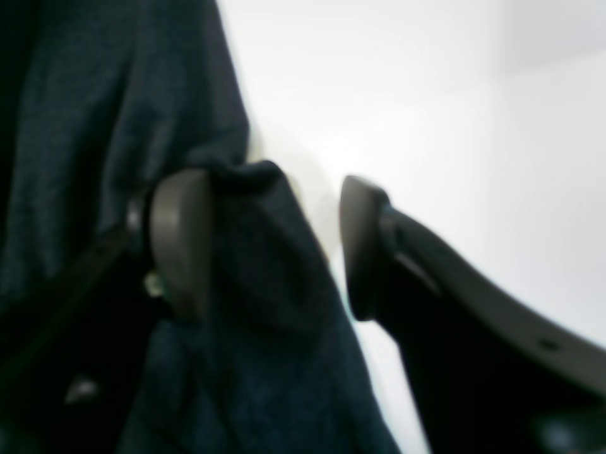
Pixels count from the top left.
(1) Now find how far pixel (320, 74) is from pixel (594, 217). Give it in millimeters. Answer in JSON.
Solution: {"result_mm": 110}
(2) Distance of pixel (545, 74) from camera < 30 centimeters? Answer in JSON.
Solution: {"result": true}
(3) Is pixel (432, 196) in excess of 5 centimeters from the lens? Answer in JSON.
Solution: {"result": true}
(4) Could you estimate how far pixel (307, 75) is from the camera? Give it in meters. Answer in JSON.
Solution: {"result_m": 0.122}
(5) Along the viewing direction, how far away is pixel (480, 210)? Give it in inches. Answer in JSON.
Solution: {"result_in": 5.0}
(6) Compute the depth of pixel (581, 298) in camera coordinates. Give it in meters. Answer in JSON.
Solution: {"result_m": 0.131}
